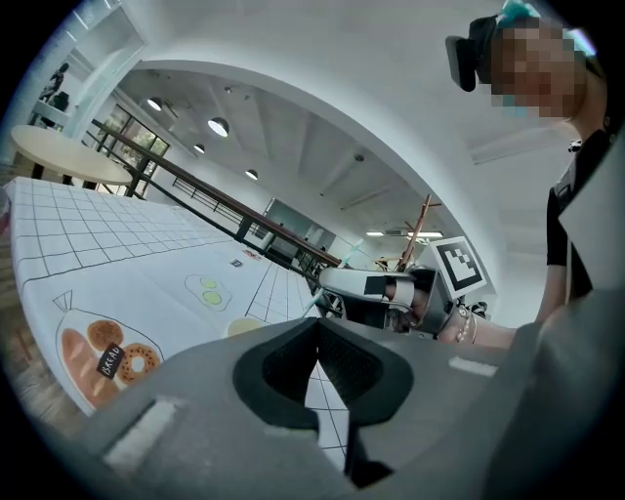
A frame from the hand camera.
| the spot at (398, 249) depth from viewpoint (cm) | 537.1 |
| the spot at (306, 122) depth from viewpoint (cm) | 303.8 |
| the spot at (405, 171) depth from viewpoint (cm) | 124.9 |
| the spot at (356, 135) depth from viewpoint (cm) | 117.5 |
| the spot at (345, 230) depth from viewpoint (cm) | 582.2 |
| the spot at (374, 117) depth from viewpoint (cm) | 107.2 |
